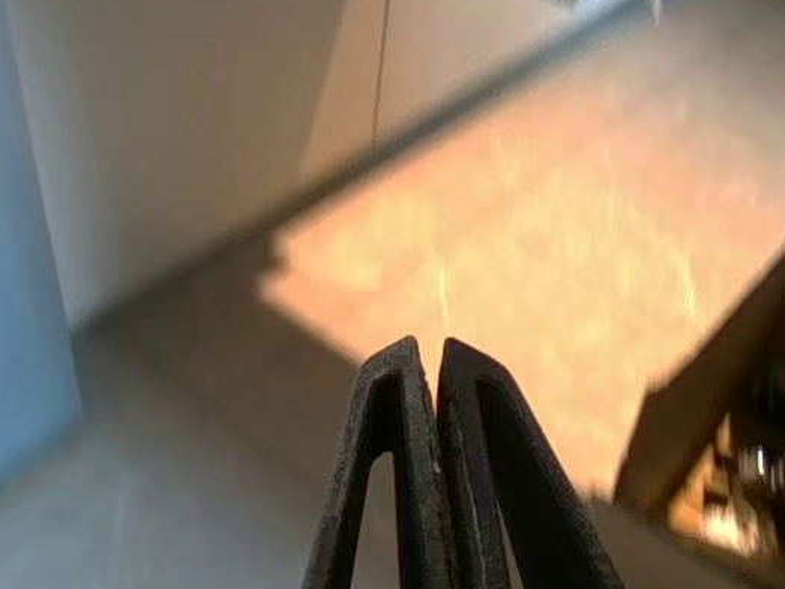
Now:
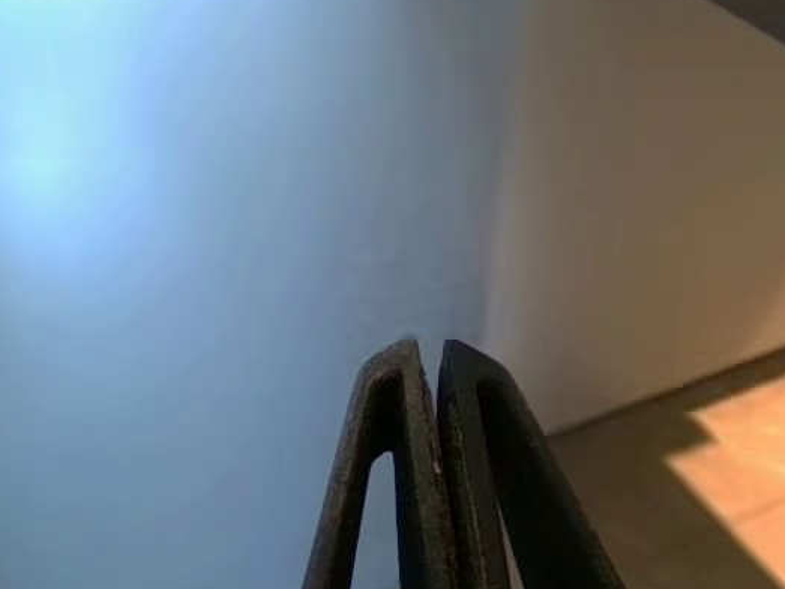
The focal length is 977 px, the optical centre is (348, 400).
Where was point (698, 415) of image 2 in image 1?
[280, 247]
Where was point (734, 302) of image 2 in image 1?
[277, 135]
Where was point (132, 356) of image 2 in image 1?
out of view
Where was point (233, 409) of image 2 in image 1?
out of view
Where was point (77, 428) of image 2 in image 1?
out of view
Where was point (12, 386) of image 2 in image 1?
out of view
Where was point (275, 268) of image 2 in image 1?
out of view
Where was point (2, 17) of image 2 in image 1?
out of view
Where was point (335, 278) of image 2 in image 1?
out of view
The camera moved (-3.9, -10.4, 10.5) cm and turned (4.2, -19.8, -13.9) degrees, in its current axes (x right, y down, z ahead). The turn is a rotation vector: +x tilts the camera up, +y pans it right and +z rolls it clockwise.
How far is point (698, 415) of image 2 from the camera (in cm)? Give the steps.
Same point in image 1: (280, 247)
Lens distortion: small
Corrected for the turn = (280, 247) rotated by (-4.2, 19.8, 13.9) degrees = (653, 345)
Disparity in y = 345 - 415 = -70 px
Pixels from centre = 345 - 400 = -55 px
Depth = (focal length * move down - pixels from centre * move ahead) / disparity = (977 * (-10.4) - (-55) * 10.5) / (-70) = (-10160.8 - (-577.5)) / (-70) = -9583.3 / (-70) = 136.9 cm
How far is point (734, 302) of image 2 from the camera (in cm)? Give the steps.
Same point in image 1: (277, 135)
Lens distortion: small
Corrected for the turn = (277, 135) rotated by (-4.2, 19.8, 13.9) degrees = (677, 233)
Disparity in y = 233 - 302 = -69 px
Pixels from centre = 233 - 400 = -167 px
Depth = (focal length * move down - pixels from centre * move ahead) / disparity = (977 * (-10.4) - (-167) * 10.5) / (-69) = (-10160.8 - (-1753.5)) / (-69) = -8407.3 / (-69) = 121.8 cm
